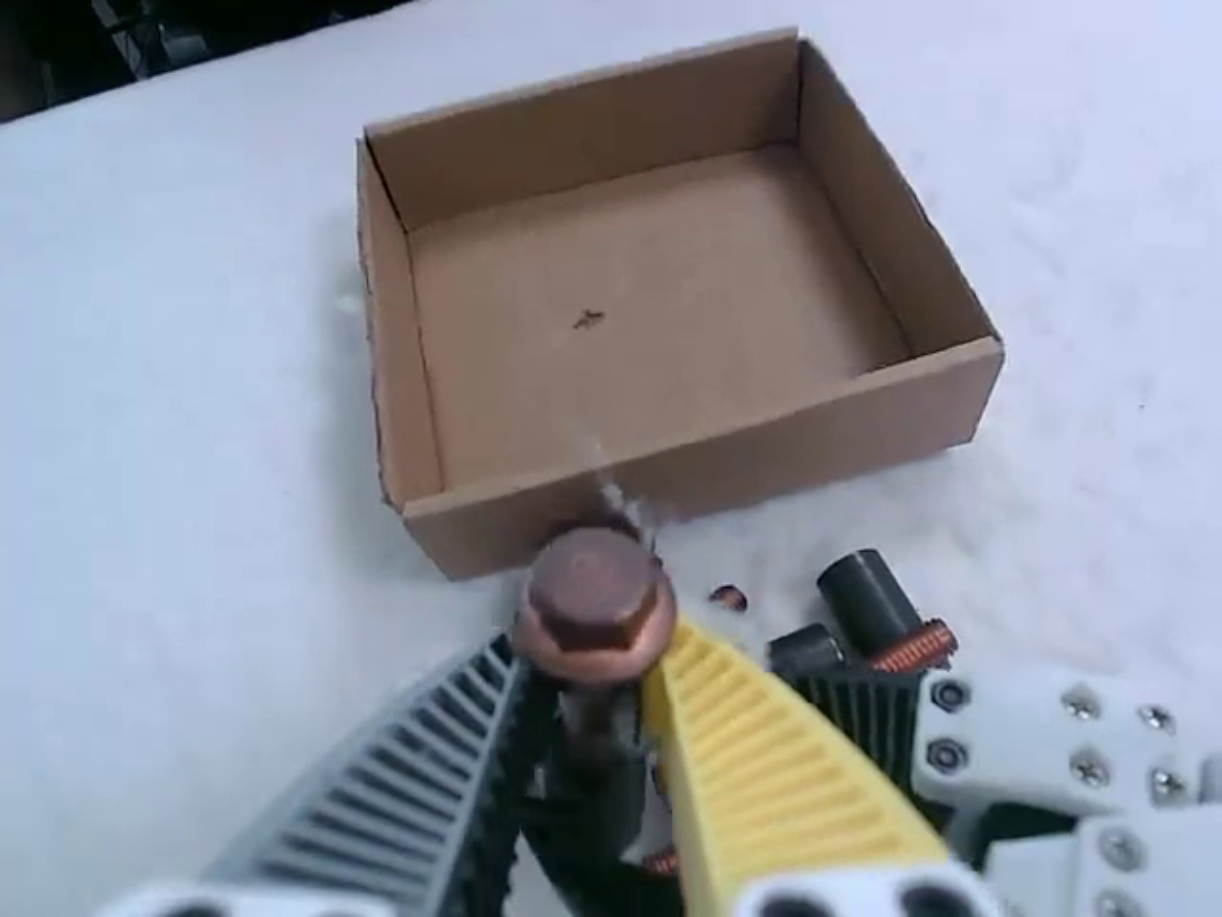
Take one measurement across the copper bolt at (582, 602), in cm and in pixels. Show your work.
Real span ≈ 2.0 cm
Edge pixels: (525, 583), (672, 632)
Span in the image = sqrt((672 - 525)^2 + (632 - 583)^2) = 155 px
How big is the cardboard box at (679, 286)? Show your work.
Real span ≈ 16.0 cm
Edge pixels: (376, 362), (928, 224)
Span in the image = sqrt((928 - 376)^2 + (362 - 224)^2) = 569 px
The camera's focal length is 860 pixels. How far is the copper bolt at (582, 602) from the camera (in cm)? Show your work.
Depth = focal length * real span / span in the image = 860 * 2.0 / 155 = 11.1 cm
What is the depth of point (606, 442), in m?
0.264
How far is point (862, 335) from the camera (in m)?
0.274
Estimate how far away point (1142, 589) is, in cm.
23.0
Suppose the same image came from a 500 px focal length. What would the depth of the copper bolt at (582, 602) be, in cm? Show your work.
Depth = focal length * real span / span in the image = 500 * 2.0 / 155 = 6.5 cm
